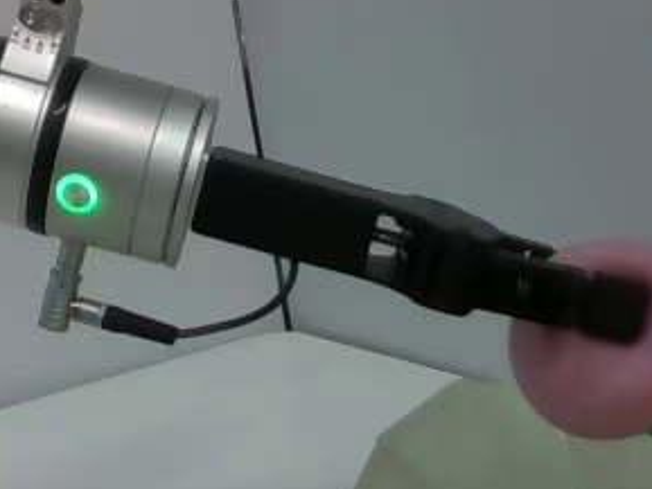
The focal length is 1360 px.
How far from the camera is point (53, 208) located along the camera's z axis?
40.8 centimetres

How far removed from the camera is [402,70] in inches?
30.07

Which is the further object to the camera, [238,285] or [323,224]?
[238,285]

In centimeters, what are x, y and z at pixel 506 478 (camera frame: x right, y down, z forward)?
(7.3, 9.5, 54.6)

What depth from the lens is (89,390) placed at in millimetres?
861

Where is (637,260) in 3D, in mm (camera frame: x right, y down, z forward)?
(96, 5, 422)

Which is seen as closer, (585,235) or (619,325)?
(619,325)

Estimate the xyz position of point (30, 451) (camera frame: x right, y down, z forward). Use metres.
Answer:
(-0.165, 0.116, 0.761)

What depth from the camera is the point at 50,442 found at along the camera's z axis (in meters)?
0.770

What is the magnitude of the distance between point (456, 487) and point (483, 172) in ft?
0.771

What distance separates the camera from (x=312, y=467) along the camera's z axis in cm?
66.9

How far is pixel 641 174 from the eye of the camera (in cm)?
61.6

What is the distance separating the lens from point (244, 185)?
0.408 meters

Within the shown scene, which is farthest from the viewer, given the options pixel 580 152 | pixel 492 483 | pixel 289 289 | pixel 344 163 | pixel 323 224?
pixel 289 289

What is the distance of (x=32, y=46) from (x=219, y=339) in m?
0.544

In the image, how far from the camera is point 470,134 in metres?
0.722

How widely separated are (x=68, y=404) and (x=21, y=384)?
0.047 metres

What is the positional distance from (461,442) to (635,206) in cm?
15.4

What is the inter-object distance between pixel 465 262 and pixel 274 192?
0.199 feet

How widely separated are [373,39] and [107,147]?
398 millimetres

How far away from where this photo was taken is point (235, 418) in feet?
2.518

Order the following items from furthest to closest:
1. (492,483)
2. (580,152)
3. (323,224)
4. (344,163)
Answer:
(344,163) → (580,152) → (492,483) → (323,224)

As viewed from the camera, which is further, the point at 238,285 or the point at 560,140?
the point at 238,285
